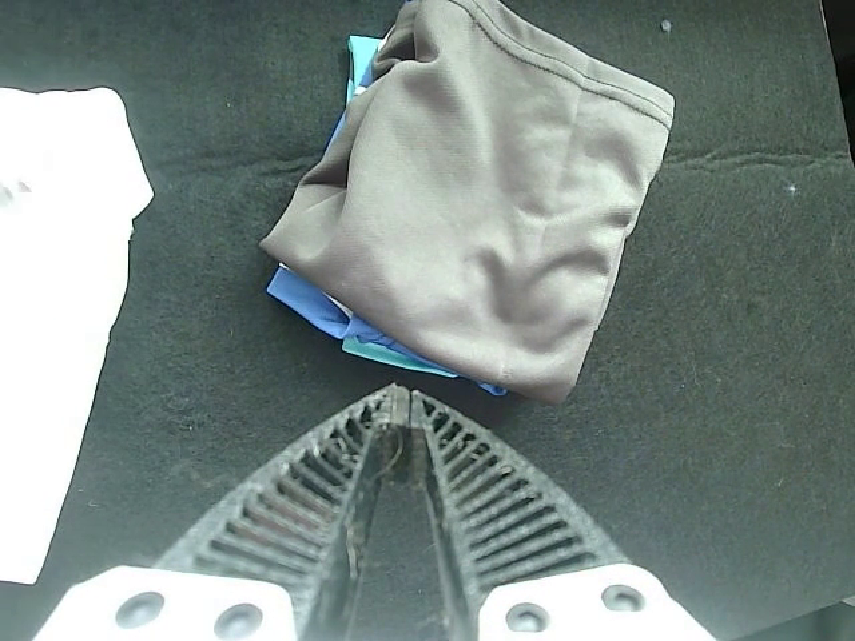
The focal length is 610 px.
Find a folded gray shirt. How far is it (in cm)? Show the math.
Location: (496, 227)
Opposite edges: (402, 342), (564, 43)
Apparent size = sqrt((564 - 402)^2 + (342 - 43)^2) = 340 px
True size ≈ 17.1 cm
Distance = focal length * true size / apparent size = 610 * 17.1 / 340 = 30.7 cm
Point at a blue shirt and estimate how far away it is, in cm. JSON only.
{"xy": [305, 298], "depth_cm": 29.6}
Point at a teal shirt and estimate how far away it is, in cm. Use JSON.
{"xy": [358, 60], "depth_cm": 33.0}
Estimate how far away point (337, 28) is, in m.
0.342
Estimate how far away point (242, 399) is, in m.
0.301
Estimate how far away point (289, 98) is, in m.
0.328
